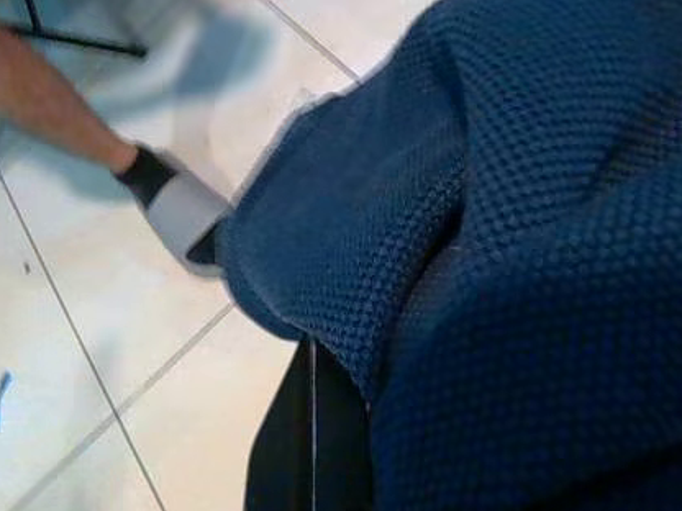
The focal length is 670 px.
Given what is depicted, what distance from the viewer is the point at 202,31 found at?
110.0 cm

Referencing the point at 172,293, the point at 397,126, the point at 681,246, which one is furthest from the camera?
the point at 172,293

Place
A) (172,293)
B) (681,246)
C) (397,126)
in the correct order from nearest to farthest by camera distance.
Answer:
(681,246)
(397,126)
(172,293)

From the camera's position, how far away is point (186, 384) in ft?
2.943

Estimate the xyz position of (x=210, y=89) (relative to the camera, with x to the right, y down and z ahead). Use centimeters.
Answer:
(-21.0, -26.7, 104.6)

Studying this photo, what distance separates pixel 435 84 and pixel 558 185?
25mm

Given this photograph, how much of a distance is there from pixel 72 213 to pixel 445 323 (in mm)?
1113

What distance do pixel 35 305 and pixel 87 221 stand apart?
0.154m

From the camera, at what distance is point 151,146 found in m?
1.055

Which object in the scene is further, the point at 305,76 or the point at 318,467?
the point at 305,76

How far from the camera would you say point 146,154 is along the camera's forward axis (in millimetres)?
906

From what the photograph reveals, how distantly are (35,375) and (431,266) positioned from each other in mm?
1047

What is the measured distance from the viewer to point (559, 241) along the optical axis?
2.41 inches

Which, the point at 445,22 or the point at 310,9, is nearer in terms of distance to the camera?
the point at 445,22

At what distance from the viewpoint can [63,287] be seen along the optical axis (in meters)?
1.029

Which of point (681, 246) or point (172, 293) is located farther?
point (172, 293)

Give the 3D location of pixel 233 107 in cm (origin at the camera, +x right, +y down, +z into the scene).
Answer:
(-16.7, -23.0, 101.4)

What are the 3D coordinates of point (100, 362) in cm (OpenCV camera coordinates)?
(-34.7, 15.4, 95.7)

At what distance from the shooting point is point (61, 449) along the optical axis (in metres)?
0.933

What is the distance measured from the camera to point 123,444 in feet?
2.957

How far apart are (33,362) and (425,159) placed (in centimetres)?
105.4

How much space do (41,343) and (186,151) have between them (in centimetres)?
36.7

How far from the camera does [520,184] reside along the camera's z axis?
6.5 cm
